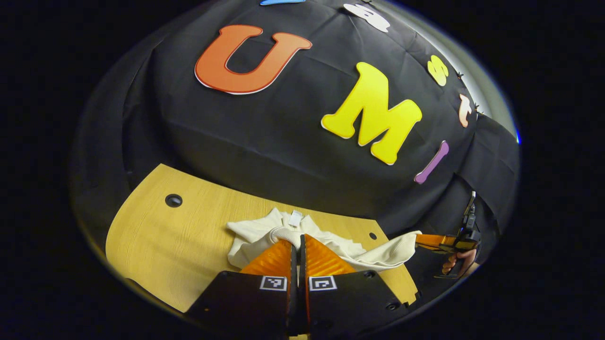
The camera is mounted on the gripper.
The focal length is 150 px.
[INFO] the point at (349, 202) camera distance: 62 centimeters
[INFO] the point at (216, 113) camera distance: 35 centimeters
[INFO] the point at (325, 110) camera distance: 39 centimeters
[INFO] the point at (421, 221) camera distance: 76 centimeters
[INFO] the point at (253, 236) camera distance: 36 centimeters
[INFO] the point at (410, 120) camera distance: 44 centimeters
